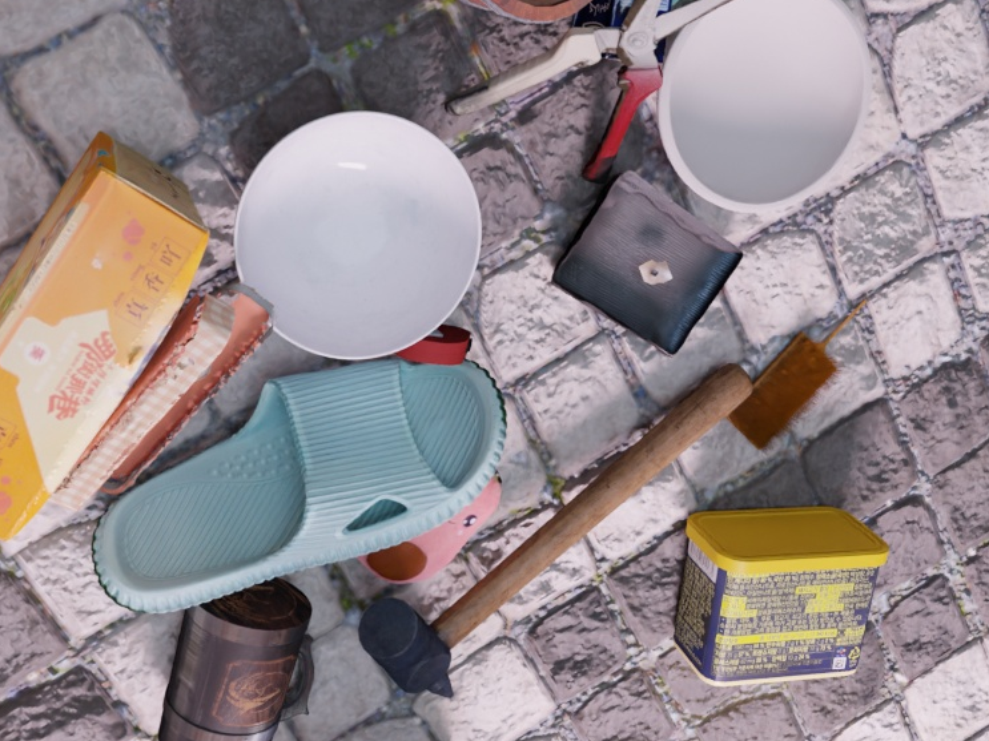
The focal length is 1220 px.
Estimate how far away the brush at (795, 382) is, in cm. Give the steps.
Opposite edges: (862, 298), (743, 436)
True span across the view ≈ 13.0 cm
Span in the image = √((862 − 743)² + (436 − 298)²) = 182 px
Depth = focal length × true span ÷ span in the image = 1220 × 13.0 ÷ 182 = 87.1 cm
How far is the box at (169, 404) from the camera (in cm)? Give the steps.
Opposite edges: (253, 290), (56, 505)
True span across the view ≈ 16.9 cm
Span in the image = √((253 − 56)² + (505 − 290)²) = 292 px
Depth = focal length × true span ÷ span in the image = 1220 × 16.9 ÷ 292 = 70.6 cm
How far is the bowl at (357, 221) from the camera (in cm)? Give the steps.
Opposite edges: (357, 111), (357, 360)
True span across the view ≈ 14.9 cm
Span in the image = 360 − 111 = 249 px
Depth = focal length × true span ÷ span in the image = 1220 × 14.9 ÷ 249 = 73.0 cm
